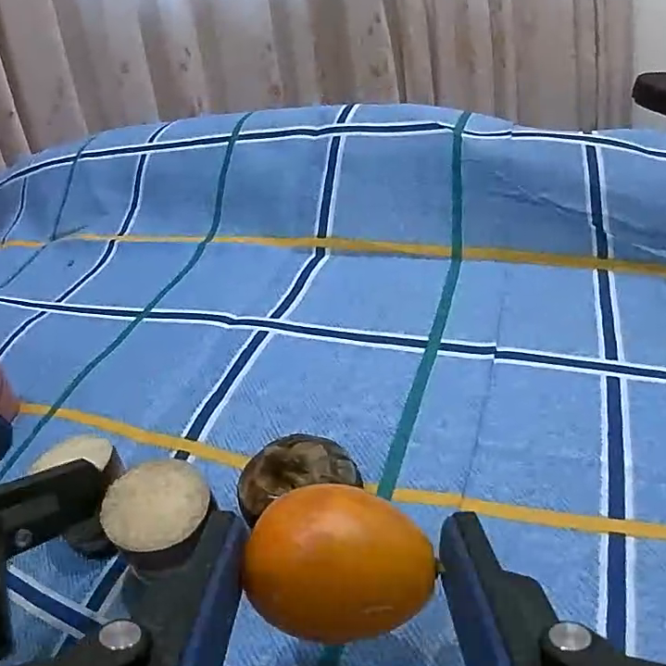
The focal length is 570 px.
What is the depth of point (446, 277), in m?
0.28
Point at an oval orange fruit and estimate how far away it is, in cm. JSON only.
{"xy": [340, 562], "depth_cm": 10.4}
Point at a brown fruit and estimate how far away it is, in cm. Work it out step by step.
Position in the image: (301, 470)
Opposite edges: (237, 493), (348, 452)
Size in the image = sqrt((348 - 237)^2 + (493 - 452)^2) = 118 px
Physical size ≈ 3.6 cm
Distance = focal length * physical size / size in the image = 570 * 3.6 / 118 = 17.4 cm
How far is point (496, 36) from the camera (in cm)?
147.5
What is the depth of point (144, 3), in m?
0.90
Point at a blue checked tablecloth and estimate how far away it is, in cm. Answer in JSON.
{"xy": [611, 335], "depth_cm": 22.8}
